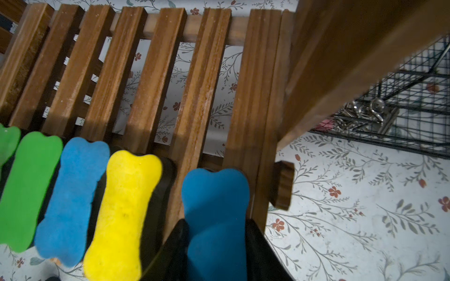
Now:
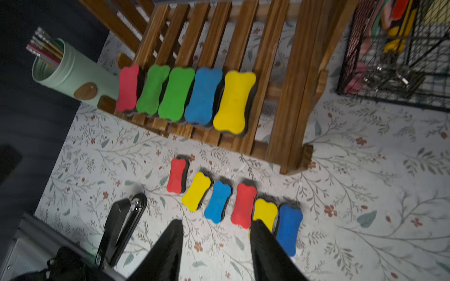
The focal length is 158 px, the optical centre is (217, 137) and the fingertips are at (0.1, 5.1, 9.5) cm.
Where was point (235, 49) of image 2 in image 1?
[146, 94]
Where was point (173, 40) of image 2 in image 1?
[49, 69]
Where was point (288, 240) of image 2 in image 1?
out of view
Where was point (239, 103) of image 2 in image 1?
[130, 222]
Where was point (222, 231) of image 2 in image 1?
out of view
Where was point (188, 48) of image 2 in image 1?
[72, 85]
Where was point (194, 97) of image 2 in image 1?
[55, 202]
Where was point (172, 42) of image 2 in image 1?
[48, 71]
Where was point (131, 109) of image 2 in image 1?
out of view
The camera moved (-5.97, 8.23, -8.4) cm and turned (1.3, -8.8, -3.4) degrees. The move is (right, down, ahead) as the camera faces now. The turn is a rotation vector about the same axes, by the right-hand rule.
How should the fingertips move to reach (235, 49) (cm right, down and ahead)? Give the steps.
Match in image 1: (146, 94)
Lens distortion: small
Corrected for the turn = (146, 94) rotated by (-1.3, 8.8, 3.4) degrees = (176, 97)
Shift in x = 176 - 235 = -59 px
Pixels from centre = 176 - 217 = -41 px
Depth = (focal length × move right - pixels from centre × move ahead) / shift = (158 × (-5.97) - (-41) × (-8.4)) / (-59) = (-943.26 - 344.4) / (-59) = -1287.66 / (-59) = 21.8 cm
Right of the camera ≈ 2.4 cm
Down from the camera ≈ -11.4 cm
Offset = (right, down, depth) - fingertips = (2.4, -11.4, 21.8) - (0.1, 5.1, 9.5) = (2.3, -16.5, 12.3) cm
Between the fingers? no
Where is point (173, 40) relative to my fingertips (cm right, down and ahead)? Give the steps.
Match in image 1: (49, 69)
Lens distortion: small
Corrected for the turn = (49, 69) rotated by (-1.3, 8.8, 3.4) degrees = (98, 74)
Shift in x = 98 - 173 = -75 px
Pixels from centre = 98 - 217 = -119 px
Depth = (focal length × move right - pixels from centre × move ahead) / shift = (158 × (-5.97) - (-119) × (-8.4)) / (-75) = (-943.26 - 999.6) / (-75) = -1942.86 / (-75) = 25.9 cm
Right of the camera ≈ -7.3 cm
Down from the camera ≈ -14.8 cm
Offset = (right, down, depth) - fingertips = (-7.3, -14.8, 25.9) - (0.1, 5.1, 9.5) = (-7.4, -19.9, 16.4) cm
Between the fingers? no
